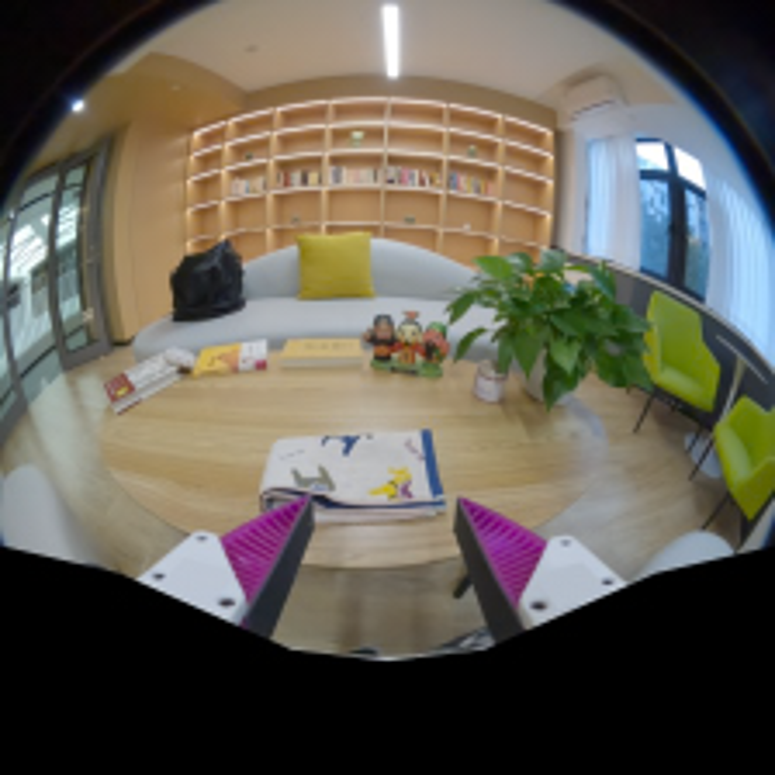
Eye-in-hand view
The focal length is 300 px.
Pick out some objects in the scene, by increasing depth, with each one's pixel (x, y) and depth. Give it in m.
1. folded white cloth: [361, 475], 0.402 m
2. green potted plant: [565, 320], 0.443 m
3. small white jar: [489, 385], 0.620 m
4. colorful cartoon figurine: [434, 340], 0.689 m
5. colorful cartoon figurine: [382, 337], 0.708 m
6. colorful cartoon figurine: [409, 351], 0.727 m
7. yellow white book: [295, 351], 0.742 m
8. black backpack: [202, 285], 1.084 m
9. yellow pillow: [337, 264], 1.477 m
10. light gray sofa: [406, 278], 1.622 m
11. wooden bookshelf: [461, 181], 2.442 m

